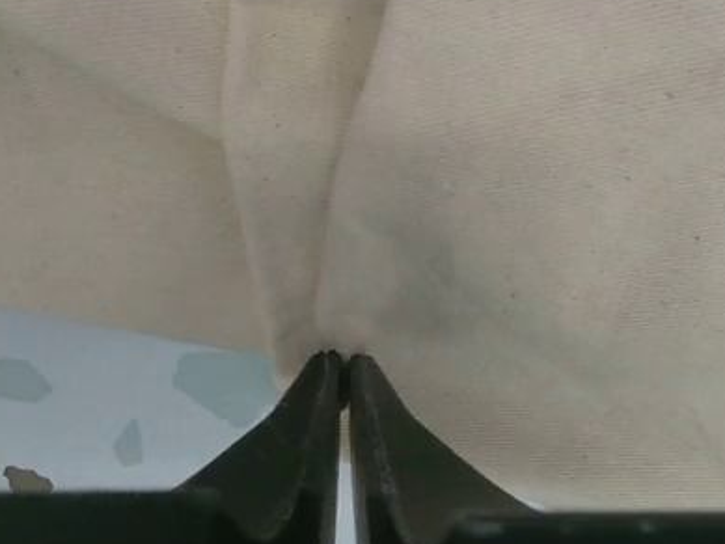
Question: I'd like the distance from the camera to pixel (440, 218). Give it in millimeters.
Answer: 129 millimeters or so.

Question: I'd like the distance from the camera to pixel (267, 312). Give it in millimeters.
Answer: 145 millimeters or so.

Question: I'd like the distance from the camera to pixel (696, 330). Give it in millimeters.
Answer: 146 millimeters or so.

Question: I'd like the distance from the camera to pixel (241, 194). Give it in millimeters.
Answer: 129 millimeters or so.

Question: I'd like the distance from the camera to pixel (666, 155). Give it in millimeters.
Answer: 128 millimeters or so.

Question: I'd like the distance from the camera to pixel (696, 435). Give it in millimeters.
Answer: 162 millimeters or so.

